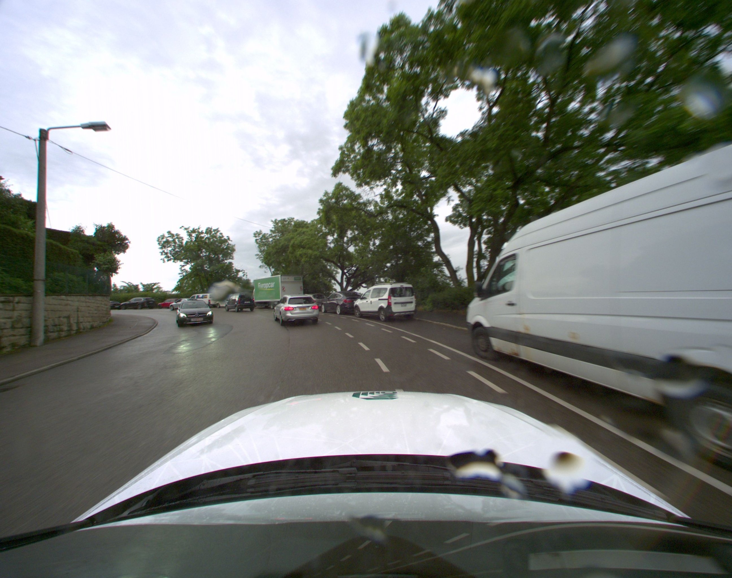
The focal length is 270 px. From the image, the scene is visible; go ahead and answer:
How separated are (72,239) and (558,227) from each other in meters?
27.0

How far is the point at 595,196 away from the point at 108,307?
81.4 feet

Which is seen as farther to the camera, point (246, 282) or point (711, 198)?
point (246, 282)

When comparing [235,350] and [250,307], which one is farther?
[250,307]

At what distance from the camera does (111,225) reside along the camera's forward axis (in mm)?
17152

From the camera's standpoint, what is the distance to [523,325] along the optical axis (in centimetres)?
443

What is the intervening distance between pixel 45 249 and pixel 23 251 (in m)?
1.10

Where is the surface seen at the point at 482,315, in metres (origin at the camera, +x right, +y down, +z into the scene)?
(2.32, 0.58, 5.69)

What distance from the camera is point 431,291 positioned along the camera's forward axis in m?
18.1

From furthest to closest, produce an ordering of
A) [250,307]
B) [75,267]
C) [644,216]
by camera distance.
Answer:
[250,307]
[75,267]
[644,216]

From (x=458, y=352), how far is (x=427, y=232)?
49.9 feet

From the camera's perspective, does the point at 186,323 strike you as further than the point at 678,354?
Yes

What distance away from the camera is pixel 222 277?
42052 mm

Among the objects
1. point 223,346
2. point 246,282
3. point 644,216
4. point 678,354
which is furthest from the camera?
point 246,282

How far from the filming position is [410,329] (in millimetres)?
10348

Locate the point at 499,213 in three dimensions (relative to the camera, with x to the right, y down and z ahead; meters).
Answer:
(3.86, -2.18, 8.24)

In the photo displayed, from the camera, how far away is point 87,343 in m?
10.7

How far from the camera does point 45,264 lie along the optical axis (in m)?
10.0

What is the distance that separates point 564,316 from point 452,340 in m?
4.48

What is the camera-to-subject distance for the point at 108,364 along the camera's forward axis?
7.37 meters

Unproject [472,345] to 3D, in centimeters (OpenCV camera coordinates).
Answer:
(224, 126, 603)

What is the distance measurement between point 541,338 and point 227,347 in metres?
8.44

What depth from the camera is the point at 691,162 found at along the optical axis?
244 cm
